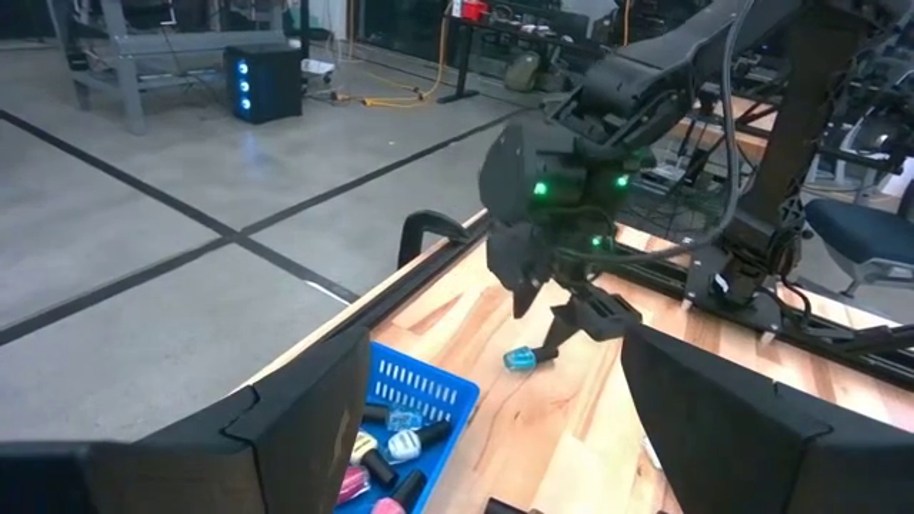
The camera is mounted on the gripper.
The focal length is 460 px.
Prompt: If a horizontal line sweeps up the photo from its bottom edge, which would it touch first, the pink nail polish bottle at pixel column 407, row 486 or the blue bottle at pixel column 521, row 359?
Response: the pink nail polish bottle

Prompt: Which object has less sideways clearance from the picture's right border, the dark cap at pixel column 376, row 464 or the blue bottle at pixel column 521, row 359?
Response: the blue bottle

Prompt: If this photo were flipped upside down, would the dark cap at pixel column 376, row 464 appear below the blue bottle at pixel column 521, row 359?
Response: no

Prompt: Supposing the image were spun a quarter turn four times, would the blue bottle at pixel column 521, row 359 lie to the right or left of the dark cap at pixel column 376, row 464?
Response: right

